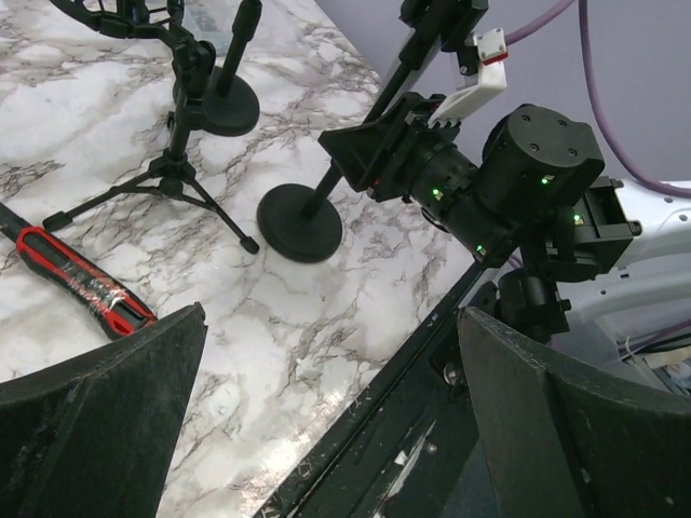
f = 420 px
Please report the distance between the lens and point (275, 91). Roughly is fine. Use a full sentence. Relative to the camera, point (275, 91) sits at a depth of 0.62 m.
Is point (454, 45) less than 0.2 m out from the lens? no
Measure point (477, 195) to point (275, 91), straight line. Roughly is fine. Use a full sentence. The direct distance between point (477, 195) and point (275, 91) works out to 0.42 m.
Is the camera closer to point (116, 488) than to point (477, 195)? yes
What's the range from the camera to point (225, 67)? Roughly is fine. Use a full sentence. Point (225, 67) appears at a camera distance of 0.50 m.
